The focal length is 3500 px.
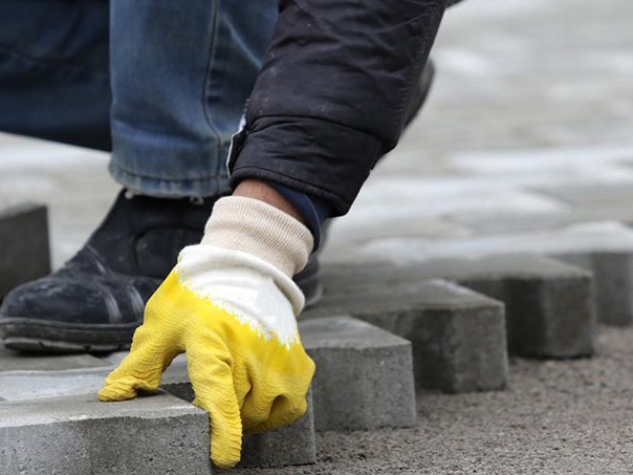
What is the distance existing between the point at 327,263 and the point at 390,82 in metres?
1.81

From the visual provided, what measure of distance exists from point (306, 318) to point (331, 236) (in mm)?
1450

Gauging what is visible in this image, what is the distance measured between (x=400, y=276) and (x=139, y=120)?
973 millimetres

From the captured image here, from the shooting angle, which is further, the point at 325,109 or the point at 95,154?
the point at 95,154

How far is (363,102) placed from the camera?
12.0 feet

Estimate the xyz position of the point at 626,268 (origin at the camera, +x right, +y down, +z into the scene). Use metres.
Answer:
(0.49, 0.05, 5.52)

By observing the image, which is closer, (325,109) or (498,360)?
(325,109)

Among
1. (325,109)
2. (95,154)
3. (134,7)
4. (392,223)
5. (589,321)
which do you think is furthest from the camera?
(95,154)

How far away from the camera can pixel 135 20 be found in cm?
429

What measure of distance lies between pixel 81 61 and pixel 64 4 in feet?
0.31

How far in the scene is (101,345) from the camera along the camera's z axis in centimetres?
436

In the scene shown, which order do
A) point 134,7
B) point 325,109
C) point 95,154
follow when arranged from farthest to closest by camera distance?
point 95,154
point 134,7
point 325,109

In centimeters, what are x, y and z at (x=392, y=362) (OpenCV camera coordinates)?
(9, 15, 432)

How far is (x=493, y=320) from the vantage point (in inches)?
187

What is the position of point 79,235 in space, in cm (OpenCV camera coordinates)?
(-42, 0, 620)

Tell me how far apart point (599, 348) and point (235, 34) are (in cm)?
107

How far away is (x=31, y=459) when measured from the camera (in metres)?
3.68

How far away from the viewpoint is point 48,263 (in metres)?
5.42

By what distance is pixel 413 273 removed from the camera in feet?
17.4

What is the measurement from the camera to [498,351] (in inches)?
187

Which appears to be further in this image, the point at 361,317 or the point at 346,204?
the point at 361,317

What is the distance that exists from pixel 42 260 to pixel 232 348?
5.92 ft

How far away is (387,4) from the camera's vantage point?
3.70m
